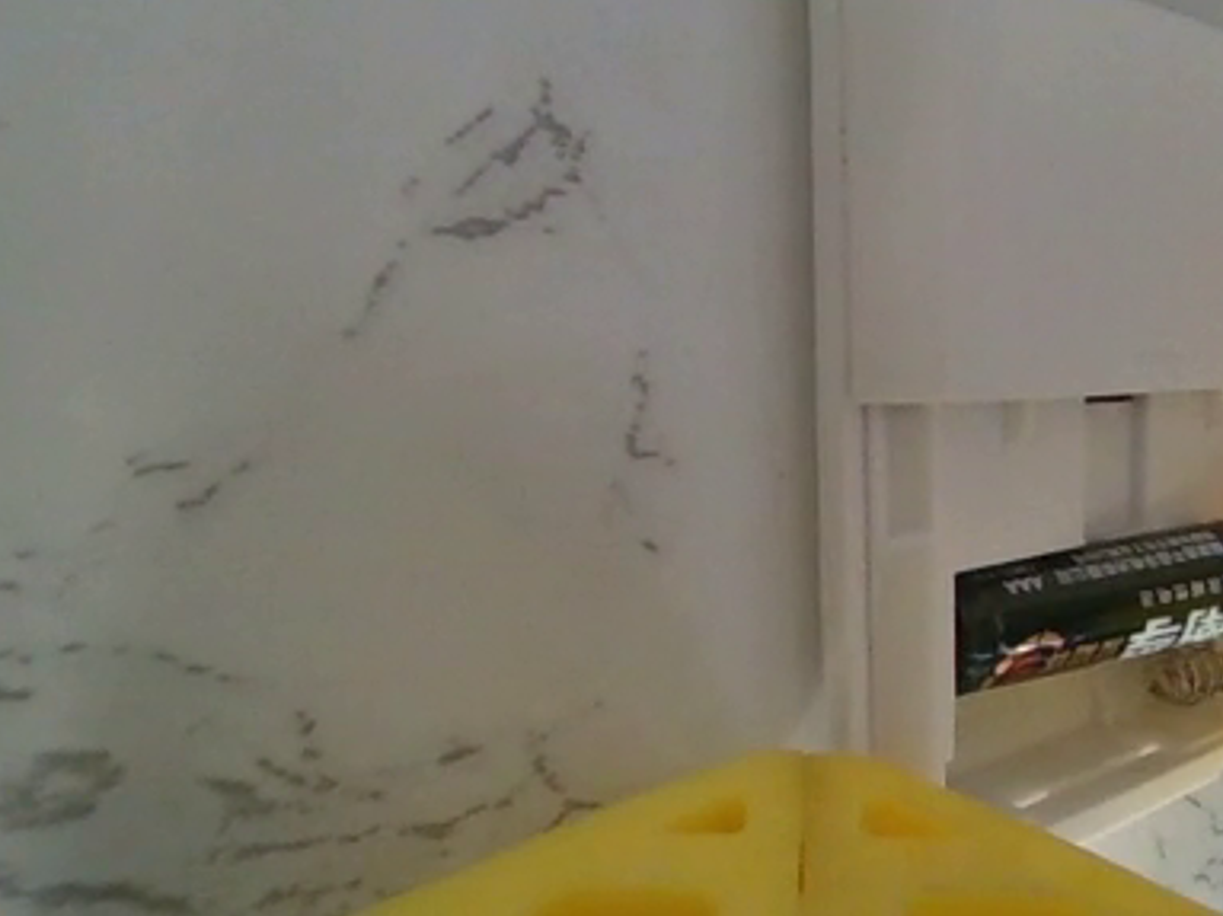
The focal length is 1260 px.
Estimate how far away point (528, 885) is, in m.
0.070
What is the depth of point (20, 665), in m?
0.064
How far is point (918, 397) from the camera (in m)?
0.096
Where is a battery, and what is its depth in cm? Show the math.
Pixel: (1055, 598)
Opposite edges: (1097, 540), (1122, 656)
Size in pixels = sqrt((1122 - 1097)^2 + (656 - 540)^2) = 119 px
Actual size ≈ 1.0 cm
Distance = focal length * actual size / size in pixels = 1260 * 1.0 / 119 = 10.6 cm
